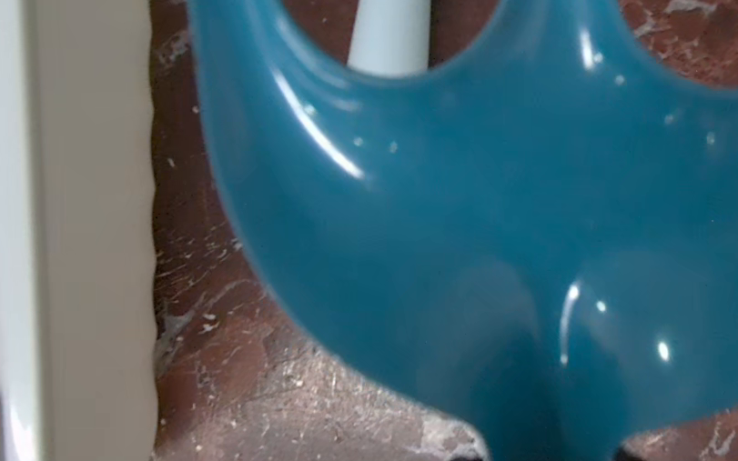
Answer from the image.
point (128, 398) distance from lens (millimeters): 223
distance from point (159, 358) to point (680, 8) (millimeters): 204
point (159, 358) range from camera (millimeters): 244
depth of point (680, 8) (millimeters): 161
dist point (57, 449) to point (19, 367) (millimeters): 26
